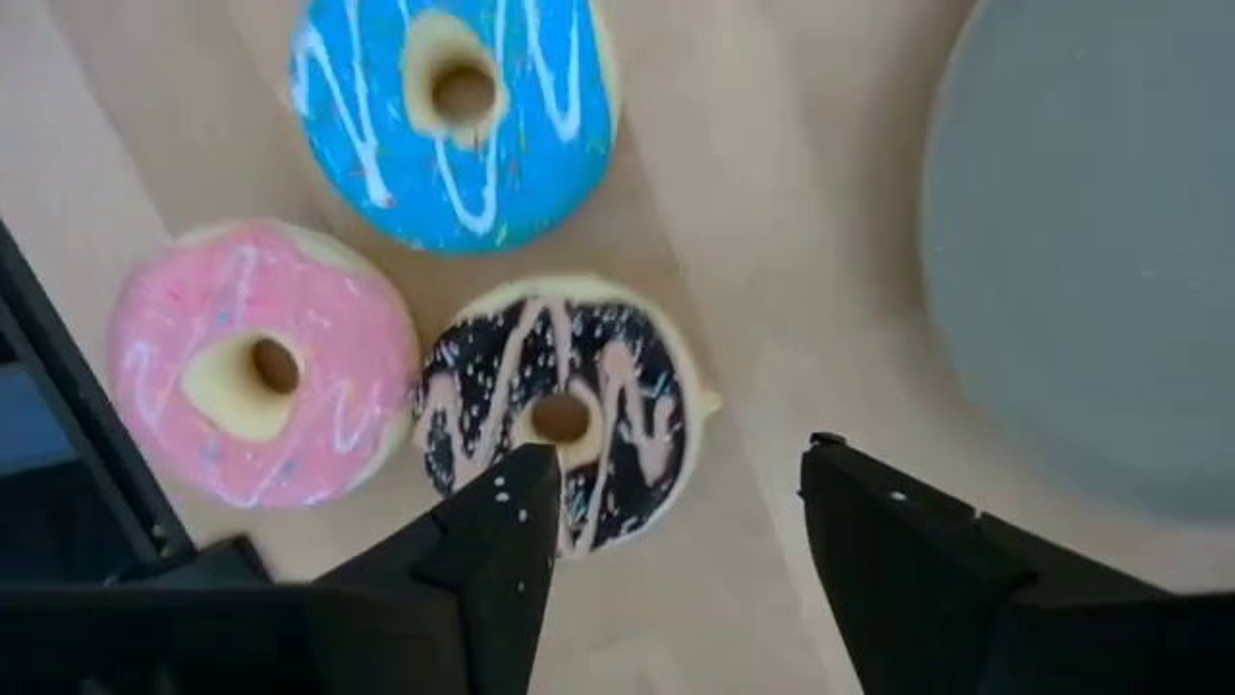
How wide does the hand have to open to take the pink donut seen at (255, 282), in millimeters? 81mm
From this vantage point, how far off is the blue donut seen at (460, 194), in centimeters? 15.8cm
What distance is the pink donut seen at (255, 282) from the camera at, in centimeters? 16.3cm
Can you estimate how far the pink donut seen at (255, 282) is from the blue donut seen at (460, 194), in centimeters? 6.0cm
